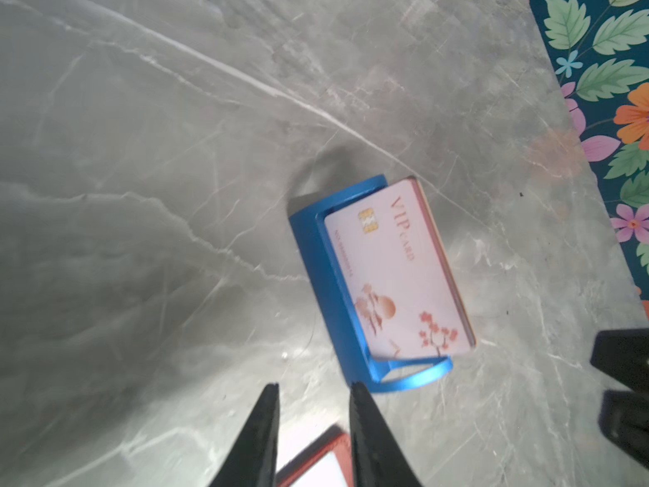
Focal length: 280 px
Lateral offset, tool tip to the small blue stand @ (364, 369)?
A) right by 2.8 cm
B) left by 2.8 cm
A) right by 2.8 cm
